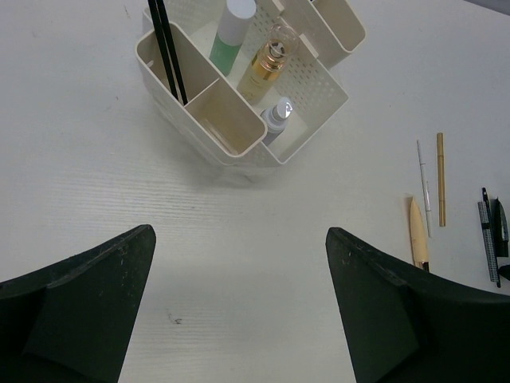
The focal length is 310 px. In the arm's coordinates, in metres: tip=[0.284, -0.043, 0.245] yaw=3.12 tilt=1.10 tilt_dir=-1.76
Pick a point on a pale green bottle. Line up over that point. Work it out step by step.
Pale green bottle: at (232, 32)
Where the gripper would land: (186, 247)
Gap right in the picture ≈ 0.024 m
Gap up in the picture ≈ 0.215 m
Picture right, in the arm's axes = (cos(yaw), sin(yaw)) = (cos(3.12), sin(3.12)) = (-1.000, 0.022)
Picture up, in the arm's axes = (-sin(yaw), cos(yaw)) = (-0.022, -1.000)
Move = gap right * picture right + gap up * picture up = 0.024 * (-1.000, 0.022) + 0.215 * (-0.022, -1.000) = (-0.029, -0.214) m
Target = tip + move = (0.284, -0.043) + (-0.029, -0.214) = (0.255, -0.257) m
Distance to move = sqrt((-0.029)^2 + (-0.214)^2) = 0.216 m
Lined up before the move (within 0.02 m)? 0.216 >= 0.02, so no
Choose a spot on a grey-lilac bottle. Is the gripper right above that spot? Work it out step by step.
Grey-lilac bottle: at (276, 120)
Where the gripper would land: (186, 247)
Gap right in the picture ≈ 0.073 m
Gap up in the picture ≈ 0.126 m
Picture right, in the arm's axes = (cos(yaw), sin(yaw)) = (cos(3.12), sin(3.12)) = (-1.000, 0.022)
Picture up, in the arm's axes = (-sin(yaw), cos(yaw)) = (-0.022, -1.000)
Move = gap right * picture right + gap up * picture up = 0.073 * (-1.000, 0.022) + 0.126 * (-0.022, -1.000) = (-0.076, -0.124) m
Target = tip + move = (0.284, -0.043) + (-0.076, -0.124) = (0.208, -0.167) m
Distance to move = sqrt((-0.076)^2 + (-0.124)^2) = 0.145 m
Lined up (within 0.02 m)? 0.145 >= 0.02, so no
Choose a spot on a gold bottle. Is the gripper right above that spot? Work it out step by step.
Gold bottle: at (267, 69)
Where the gripper would land: (186, 247)
Gap right in the picture ≈ 0.066 m
Gap up in the picture ≈ 0.186 m
Picture right, in the arm's axes = (cos(yaw), sin(yaw)) = (cos(3.12), sin(3.12)) = (-1.000, 0.022)
Picture up, in the arm's axes = (-sin(yaw), cos(yaw)) = (-0.022, -1.000)
Move = gap right * picture right + gap up * picture up = 0.066 * (-1.000, 0.022) + 0.186 * (-0.022, -1.000) = (-0.070, -0.185) m
Target = tip + move = (0.284, -0.043) + (-0.070, -0.185) = (0.214, -0.228) m
Distance to move = sqrt((-0.070)^2 + (-0.185)^2) = 0.198 m
Lined up (within 0.02 m)? 0.198 >= 0.02, so no
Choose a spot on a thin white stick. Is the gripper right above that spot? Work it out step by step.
Thin white stick: at (424, 188)
Where the gripper would land: (186, 247)
Gap right in the picture ≈ 0.355 m
Gap up in the picture ≈ 0.094 m
Picture right, in the arm's axes = (cos(yaw), sin(yaw)) = (cos(3.12), sin(3.12)) = (-1.000, 0.022)
Picture up, in the arm's axes = (-sin(yaw), cos(yaw)) = (-0.022, -1.000)
Move = gap right * picture right + gap up * picture up = 0.355 * (-1.000, 0.022) + 0.094 * (-0.022, -1.000) = (-0.357, -0.086) m
Target = tip + move = (0.284, -0.043) + (-0.357, -0.086) = (-0.073, -0.129) m
Distance to move = sqrt((-0.357)^2 + (-0.086)^2) = 0.367 m
Lined up (within 0.02 m)? 0.367 >= 0.02, so no
